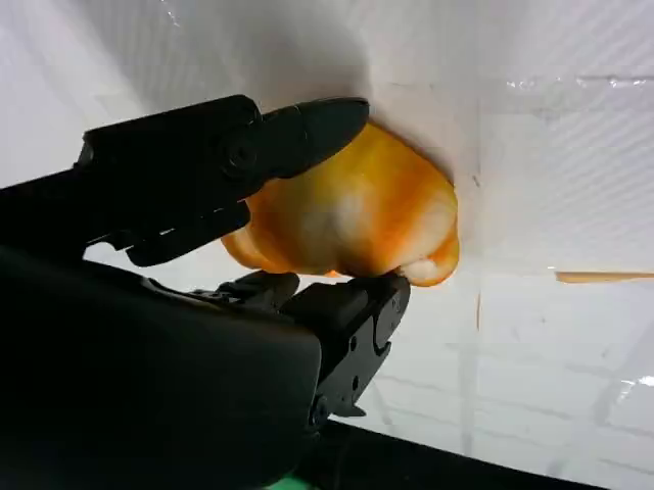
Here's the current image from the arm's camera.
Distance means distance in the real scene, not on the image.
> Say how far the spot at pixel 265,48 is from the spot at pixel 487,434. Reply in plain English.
0.374 m or so.
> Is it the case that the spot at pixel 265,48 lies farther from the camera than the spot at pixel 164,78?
no
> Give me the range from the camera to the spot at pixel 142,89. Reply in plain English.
It's 0.173 m away.
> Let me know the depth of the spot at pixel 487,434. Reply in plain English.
0.367 m.
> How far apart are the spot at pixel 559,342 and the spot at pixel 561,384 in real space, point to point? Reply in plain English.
I'd say 0.053 m.
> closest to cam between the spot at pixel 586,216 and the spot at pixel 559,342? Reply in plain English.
The spot at pixel 586,216 is closer to the camera.
